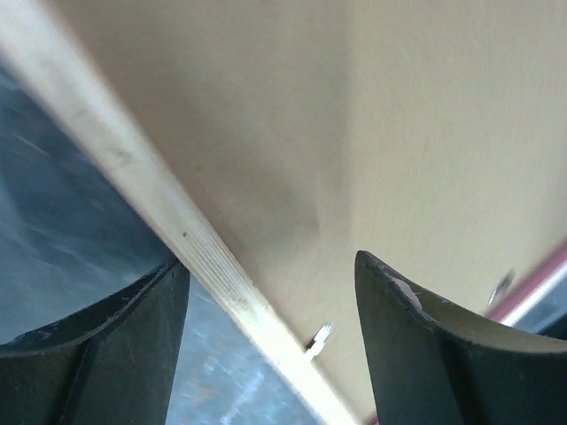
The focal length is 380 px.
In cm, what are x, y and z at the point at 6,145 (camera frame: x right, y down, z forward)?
(-7.9, -1.9, 10.7)

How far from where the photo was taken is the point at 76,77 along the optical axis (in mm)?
109

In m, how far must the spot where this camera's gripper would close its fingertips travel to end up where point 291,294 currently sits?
0.04

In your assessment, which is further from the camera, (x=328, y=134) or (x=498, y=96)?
(x=498, y=96)

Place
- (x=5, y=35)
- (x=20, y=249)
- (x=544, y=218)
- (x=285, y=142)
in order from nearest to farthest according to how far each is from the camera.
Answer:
1. (x=5, y=35)
2. (x=20, y=249)
3. (x=285, y=142)
4. (x=544, y=218)

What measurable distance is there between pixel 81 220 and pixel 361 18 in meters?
0.13

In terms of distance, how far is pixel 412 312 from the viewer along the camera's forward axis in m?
0.09

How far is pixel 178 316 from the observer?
12.8 centimetres

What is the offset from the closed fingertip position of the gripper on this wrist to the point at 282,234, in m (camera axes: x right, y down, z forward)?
(0.004, -0.009, 0.022)

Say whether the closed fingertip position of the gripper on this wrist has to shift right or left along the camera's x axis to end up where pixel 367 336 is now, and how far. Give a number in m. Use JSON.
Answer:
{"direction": "right", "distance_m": 0.033}

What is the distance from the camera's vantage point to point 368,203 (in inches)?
7.51

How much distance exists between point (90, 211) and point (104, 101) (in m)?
0.04

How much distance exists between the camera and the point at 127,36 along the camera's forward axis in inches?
4.39

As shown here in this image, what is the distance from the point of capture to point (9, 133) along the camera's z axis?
4.19 inches

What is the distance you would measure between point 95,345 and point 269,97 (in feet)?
0.34

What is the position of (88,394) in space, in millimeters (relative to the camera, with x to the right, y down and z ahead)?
(-35, 33, 67)

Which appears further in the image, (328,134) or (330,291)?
(330,291)

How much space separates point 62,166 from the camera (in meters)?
0.12

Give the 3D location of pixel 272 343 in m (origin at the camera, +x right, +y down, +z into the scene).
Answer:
(-0.006, 0.066, 0.191)

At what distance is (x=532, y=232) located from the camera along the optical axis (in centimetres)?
29.4

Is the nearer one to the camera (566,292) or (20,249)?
(20,249)

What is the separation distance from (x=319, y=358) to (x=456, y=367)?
0.525ft

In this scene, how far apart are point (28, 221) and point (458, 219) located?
0.22 metres

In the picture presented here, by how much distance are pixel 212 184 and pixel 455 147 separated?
139 millimetres

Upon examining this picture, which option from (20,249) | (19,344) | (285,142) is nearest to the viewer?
(19,344)

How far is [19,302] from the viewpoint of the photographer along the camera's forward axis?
0.12m

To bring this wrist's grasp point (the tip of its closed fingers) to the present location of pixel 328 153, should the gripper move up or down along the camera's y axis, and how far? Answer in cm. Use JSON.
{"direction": "up", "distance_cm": 4.5}
